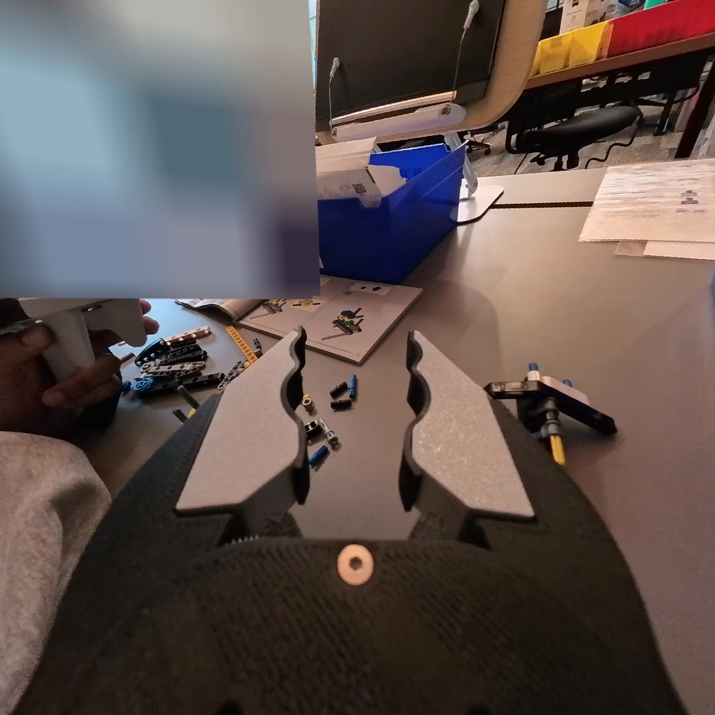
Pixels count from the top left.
Can you tell me which is farther away, the point at [509, 218] or the point at [619, 21]?
=> the point at [619, 21]
Where along the depth axis is the point at [355, 468], counting from the camera?
=> about 0.195 m
Figure out whether the point at [36, 370] or the point at [269, 515] is nearer the camera.
=> the point at [269, 515]
Quick one: the point at [543, 249] nearer the lens than the point at [634, 87]? (Y/N)
=> Y
How long would a straight line from the point at [634, 87] to the point at [543, 249] be?
=> about 1.558 m
What's the straight distance from the point at [509, 218] over to the point at [355, 468]?
=> about 0.421 m
The point at [269, 515] is how far from the point at [619, 21]?
=> about 1.881 m
